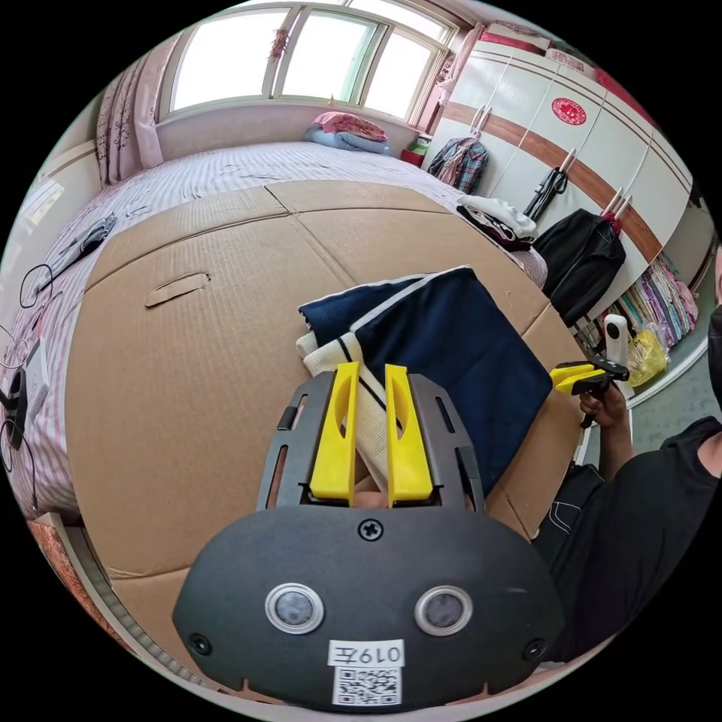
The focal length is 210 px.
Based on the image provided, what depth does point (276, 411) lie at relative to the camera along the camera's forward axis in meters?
0.235

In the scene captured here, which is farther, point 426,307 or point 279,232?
point 279,232

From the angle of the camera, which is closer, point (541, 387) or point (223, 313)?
point (223, 313)

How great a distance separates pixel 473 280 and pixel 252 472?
0.504 metres

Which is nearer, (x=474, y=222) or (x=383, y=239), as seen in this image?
(x=383, y=239)

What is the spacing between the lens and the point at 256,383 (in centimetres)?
24.4

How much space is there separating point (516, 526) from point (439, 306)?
1.353 feet

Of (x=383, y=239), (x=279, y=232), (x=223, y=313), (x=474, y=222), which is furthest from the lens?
(x=474, y=222)

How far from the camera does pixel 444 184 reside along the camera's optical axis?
1349mm

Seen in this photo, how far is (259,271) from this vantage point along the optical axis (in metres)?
0.334

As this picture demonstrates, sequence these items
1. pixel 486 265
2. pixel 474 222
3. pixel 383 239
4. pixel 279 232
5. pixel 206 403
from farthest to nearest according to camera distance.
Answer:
pixel 474 222 → pixel 486 265 → pixel 383 239 → pixel 279 232 → pixel 206 403

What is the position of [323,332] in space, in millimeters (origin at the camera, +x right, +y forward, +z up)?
(-52, 269, 45)

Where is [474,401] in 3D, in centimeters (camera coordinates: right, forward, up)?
(17.0, 30.1, -5.4)

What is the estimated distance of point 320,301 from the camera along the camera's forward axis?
29.3 centimetres

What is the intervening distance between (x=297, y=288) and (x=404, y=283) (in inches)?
7.08

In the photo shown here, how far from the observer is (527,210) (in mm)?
1436

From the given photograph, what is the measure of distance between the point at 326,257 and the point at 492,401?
40.5 cm

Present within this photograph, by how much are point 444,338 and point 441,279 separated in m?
0.121

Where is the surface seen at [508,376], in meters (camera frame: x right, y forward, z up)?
(0.258, 0.329, -0.018)

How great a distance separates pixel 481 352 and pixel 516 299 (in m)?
0.383

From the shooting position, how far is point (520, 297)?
558mm

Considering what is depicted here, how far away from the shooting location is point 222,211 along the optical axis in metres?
0.411

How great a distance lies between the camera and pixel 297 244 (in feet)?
1.292
